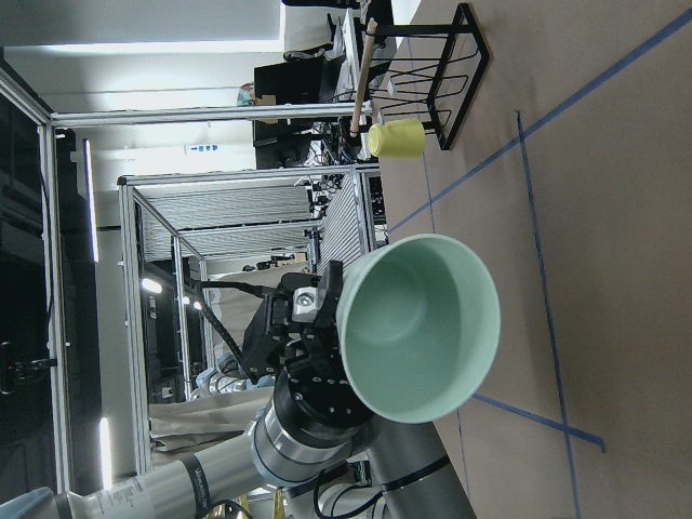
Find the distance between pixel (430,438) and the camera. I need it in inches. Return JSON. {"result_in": 19.1}
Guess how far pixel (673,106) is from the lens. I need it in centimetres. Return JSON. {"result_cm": 44.2}
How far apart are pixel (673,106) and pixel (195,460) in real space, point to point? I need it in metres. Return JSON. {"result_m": 0.595}
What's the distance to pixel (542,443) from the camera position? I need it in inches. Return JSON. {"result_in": 28.6}
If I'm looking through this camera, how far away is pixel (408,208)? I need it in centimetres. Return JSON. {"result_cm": 127.3}
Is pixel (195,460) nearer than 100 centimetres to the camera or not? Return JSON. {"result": true}
